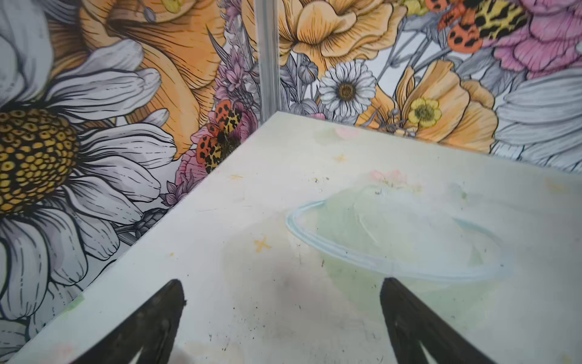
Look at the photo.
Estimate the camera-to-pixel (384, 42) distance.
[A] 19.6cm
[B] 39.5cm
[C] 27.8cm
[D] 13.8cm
B
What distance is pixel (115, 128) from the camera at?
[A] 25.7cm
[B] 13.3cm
A
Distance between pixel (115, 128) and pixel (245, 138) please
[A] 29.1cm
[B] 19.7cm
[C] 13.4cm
A
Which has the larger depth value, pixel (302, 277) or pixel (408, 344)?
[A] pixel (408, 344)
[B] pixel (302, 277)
B
